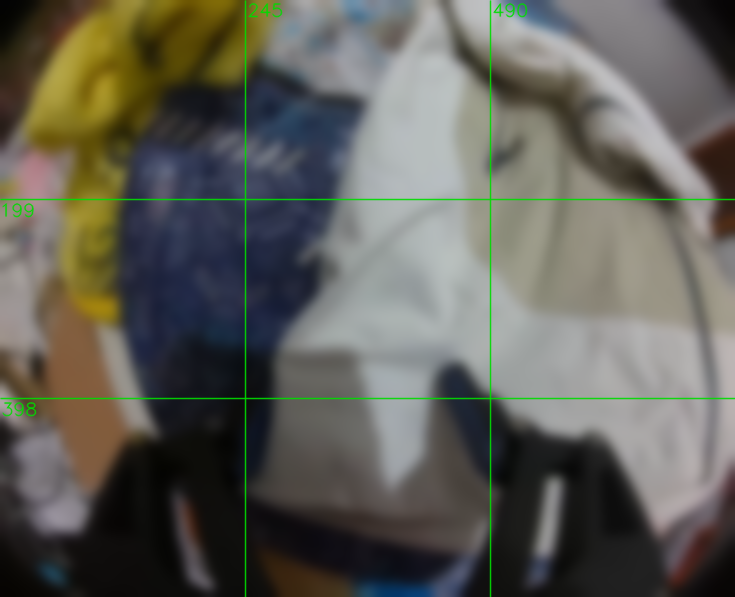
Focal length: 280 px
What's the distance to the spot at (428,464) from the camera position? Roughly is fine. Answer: 3 in.
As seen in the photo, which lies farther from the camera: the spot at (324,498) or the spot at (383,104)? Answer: The spot at (383,104).
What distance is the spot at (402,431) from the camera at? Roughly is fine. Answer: 3 in.
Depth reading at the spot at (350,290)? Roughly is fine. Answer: 4 in.
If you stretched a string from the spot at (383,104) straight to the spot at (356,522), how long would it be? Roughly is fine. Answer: 7 in.
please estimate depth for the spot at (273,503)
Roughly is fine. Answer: 3 in.
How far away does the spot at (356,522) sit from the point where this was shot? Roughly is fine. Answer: 3 in.
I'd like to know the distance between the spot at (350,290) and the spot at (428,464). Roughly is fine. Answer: 3 in.
